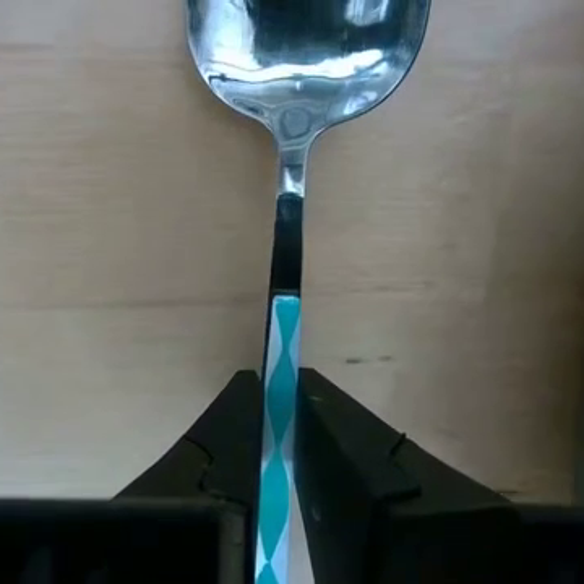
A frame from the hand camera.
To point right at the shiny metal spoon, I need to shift 0.2 inches right and 2.5 inches up.
